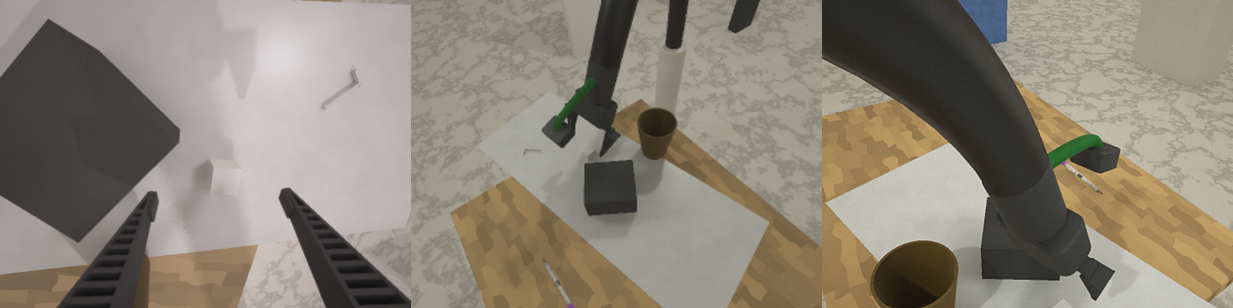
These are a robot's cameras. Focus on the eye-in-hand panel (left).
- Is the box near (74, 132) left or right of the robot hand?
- left
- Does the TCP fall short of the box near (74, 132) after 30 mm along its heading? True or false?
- false
